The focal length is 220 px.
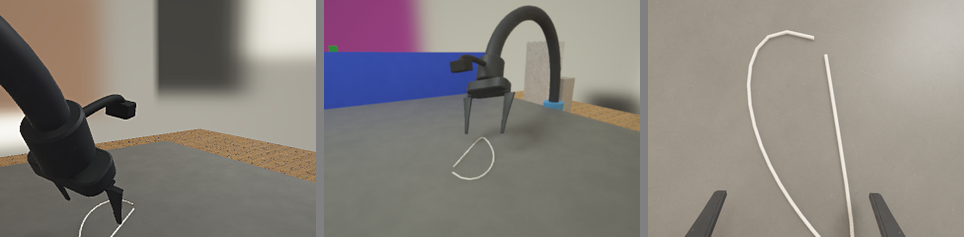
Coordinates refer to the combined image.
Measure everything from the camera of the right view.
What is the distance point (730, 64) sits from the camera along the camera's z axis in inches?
8.26

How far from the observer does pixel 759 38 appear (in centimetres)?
20.6

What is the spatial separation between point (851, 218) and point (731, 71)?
16.6 cm

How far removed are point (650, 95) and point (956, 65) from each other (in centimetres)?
27.9

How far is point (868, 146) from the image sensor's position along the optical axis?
0.594ft

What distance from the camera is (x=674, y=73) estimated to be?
0.721 ft

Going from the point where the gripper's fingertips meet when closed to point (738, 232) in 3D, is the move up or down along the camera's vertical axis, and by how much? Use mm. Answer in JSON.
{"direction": "down", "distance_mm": 51}

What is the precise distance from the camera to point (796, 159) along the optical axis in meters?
0.19

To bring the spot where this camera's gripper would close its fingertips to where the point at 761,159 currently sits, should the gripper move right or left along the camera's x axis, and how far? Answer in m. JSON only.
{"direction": "left", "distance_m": 0.035}

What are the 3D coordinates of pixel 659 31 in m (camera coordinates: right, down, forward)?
(-0.150, -0.089, 0.227)

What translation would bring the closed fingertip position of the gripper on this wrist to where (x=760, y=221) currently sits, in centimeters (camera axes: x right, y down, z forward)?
(-3.4, 3.9, 4.5)

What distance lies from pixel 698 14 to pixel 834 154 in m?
0.19

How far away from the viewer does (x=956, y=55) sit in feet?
0.57

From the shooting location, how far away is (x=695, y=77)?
0.706 feet

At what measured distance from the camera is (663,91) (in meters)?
0.22

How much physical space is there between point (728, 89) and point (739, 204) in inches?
4.11

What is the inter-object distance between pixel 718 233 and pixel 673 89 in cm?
14.3

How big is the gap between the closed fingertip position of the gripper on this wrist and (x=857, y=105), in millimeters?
86

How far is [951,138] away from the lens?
17.1 cm

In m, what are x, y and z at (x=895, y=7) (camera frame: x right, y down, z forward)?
(0.075, -0.093, 0.187)

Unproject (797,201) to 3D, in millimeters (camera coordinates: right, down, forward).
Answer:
(-7, 70, 188)

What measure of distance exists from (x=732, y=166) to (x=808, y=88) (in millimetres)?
98
